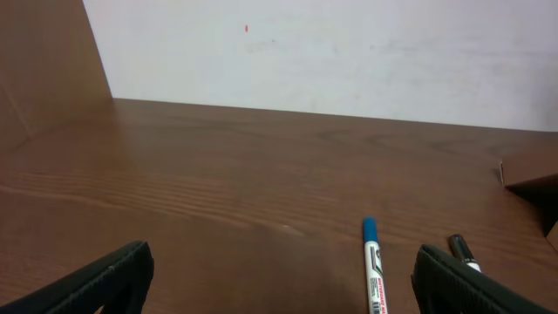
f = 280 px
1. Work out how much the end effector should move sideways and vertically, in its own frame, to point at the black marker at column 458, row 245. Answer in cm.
18.9 to the right, 14.3 down
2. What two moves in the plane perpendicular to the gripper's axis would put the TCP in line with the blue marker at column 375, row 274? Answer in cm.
8.8 to the right, 14.1 down
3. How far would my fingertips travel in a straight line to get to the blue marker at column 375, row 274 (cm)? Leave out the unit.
20.3
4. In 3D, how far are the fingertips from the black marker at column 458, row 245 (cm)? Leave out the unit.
28.4
